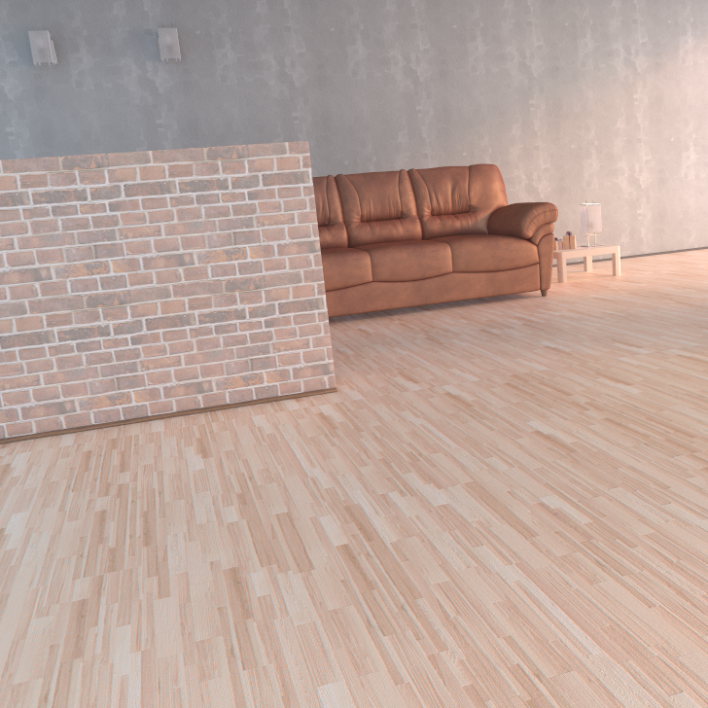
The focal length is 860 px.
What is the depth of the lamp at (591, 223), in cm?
706.2
